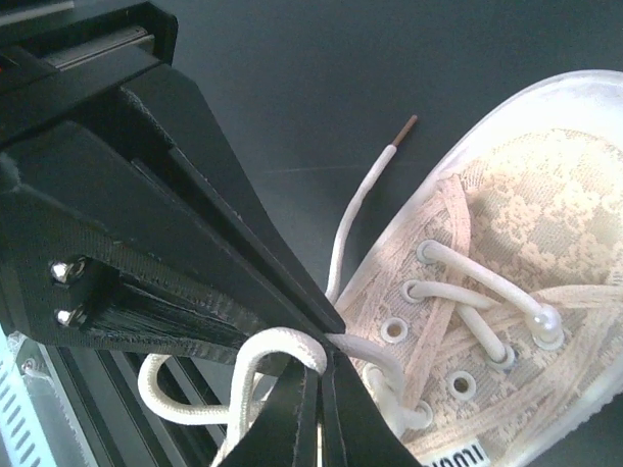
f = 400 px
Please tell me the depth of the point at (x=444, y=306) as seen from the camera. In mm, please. Roughly 133 mm.
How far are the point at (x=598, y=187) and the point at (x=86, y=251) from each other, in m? ~0.144 m
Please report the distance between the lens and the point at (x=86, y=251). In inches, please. Maybe 2.9 in.
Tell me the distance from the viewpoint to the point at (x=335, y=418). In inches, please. The point at (x=335, y=418) sits about 2.5 in away.
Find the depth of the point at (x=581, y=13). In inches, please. Depth: 7.2 in.
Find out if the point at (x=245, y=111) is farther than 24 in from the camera no
